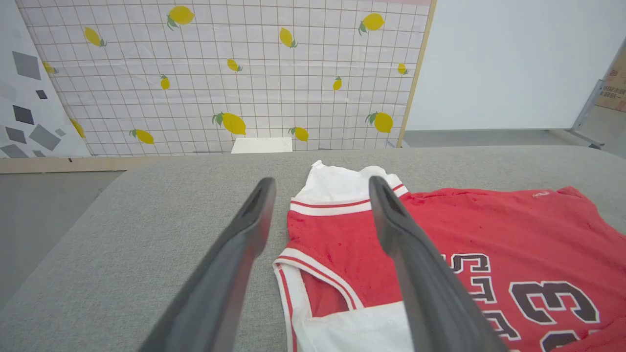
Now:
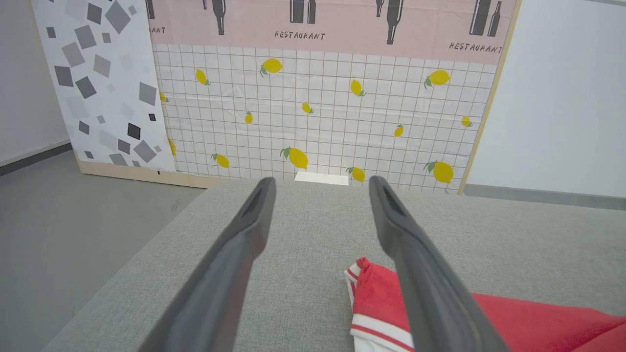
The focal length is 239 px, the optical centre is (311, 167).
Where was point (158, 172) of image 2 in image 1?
[70, 159]
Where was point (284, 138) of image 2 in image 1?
[214, 102]
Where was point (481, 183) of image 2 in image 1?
[418, 129]
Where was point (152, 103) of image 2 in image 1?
[37, 77]
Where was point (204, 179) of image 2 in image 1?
[129, 160]
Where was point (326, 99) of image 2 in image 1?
[254, 52]
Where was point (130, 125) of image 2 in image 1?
[16, 108]
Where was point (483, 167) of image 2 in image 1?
[420, 113]
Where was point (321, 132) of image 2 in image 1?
[254, 92]
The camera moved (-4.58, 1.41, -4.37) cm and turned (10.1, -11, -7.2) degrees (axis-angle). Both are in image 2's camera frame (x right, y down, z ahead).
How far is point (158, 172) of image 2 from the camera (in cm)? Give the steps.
In image 1: (70, 159)
Lens distortion: too large to triangulate
Depth ≈ 114.0 cm
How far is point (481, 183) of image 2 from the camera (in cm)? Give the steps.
In image 1: (418, 129)
Lens distortion: small
Corrected for the turn = (418, 129) rotated by (-10.1, 11, 7.2) degrees = (480, 188)
Shift in y = 188 - 183 = 5 px, too small to triangulate
Depth ≈ 112.6 cm
